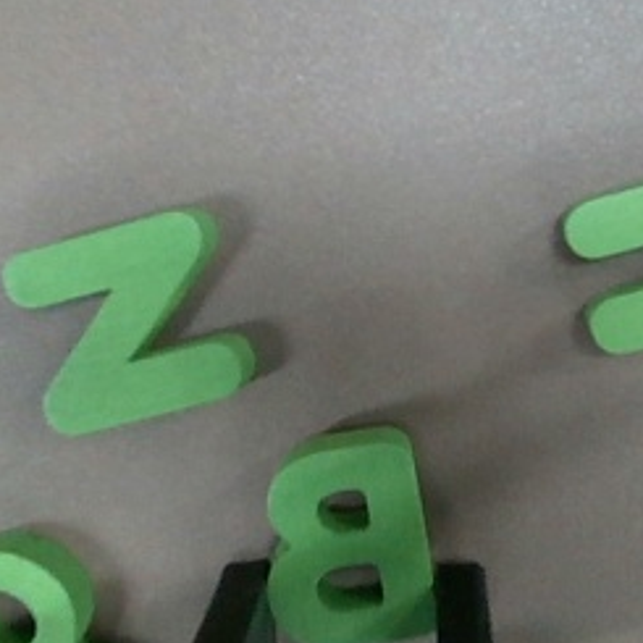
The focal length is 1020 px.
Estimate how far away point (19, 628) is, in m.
0.166
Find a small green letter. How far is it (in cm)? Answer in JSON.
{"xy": [329, 539], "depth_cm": 15.0}
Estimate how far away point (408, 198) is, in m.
0.155
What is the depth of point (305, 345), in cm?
15.8
